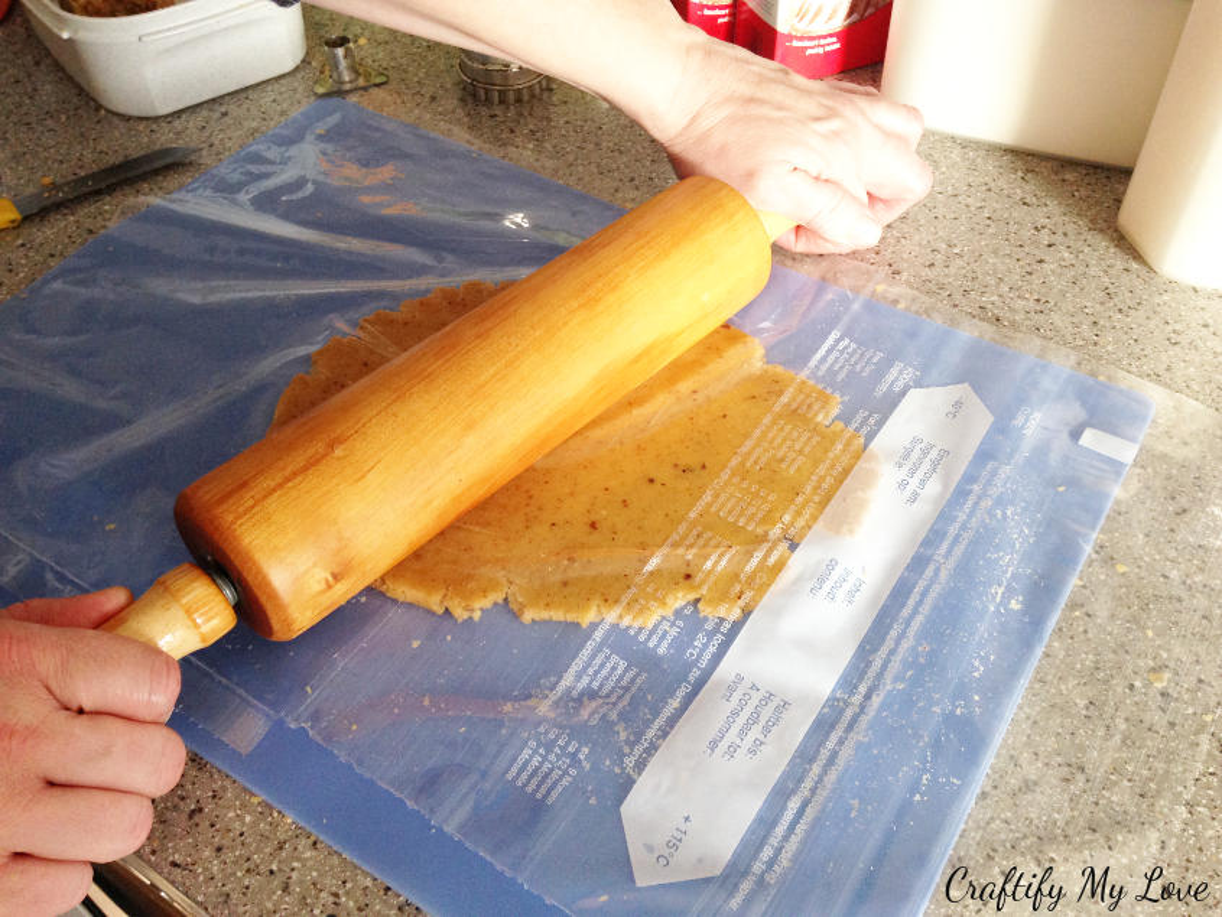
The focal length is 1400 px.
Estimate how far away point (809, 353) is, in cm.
61.8
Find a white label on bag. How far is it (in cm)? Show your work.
Pixel: (798, 644)
Opposite edges: (642, 883), (962, 384)
Span in the image = √((962 - 642)² + (883 - 384)²) = 593 px
Actual span ≈ 21.9 cm
Depth = focal length × actual span / span in the image = 1400 × 21.9 / 593 = 51.7 cm
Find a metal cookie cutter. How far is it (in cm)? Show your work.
Pixel: (499, 78)
Opposite edges: (458, 68), (545, 88)
Span in the image = √((545 - 458)² + (88 - 68)²) = 89 px
Actual span ≈ 4.8 cm
Depth = focal length × actual span / span in the image = 1400 × 4.8 / 89 = 75.5 cm
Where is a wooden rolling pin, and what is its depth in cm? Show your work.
Pixel: (452, 420)
Opposite edges: (129, 634), (776, 218)
Span in the image = √((776 - 129)² + (634 - 218)²) = 769 px
Actual span ≈ 28.6 cm
Depth = focal length × actual span / span in the image = 1400 × 28.6 / 769 = 52.1 cm
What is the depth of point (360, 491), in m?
0.496
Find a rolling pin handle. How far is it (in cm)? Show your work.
Pixel: (179, 611)
Opposite edges: (101, 628), (236, 595)
Span in the image = √((236 - 101)² + (628 - 595)²) = 139 px
Actual span ≈ 4.7 cm
Depth = focal length × actual span / span in the image = 1400 × 4.7 / 139 = 47.3 cm
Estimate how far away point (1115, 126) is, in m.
0.683
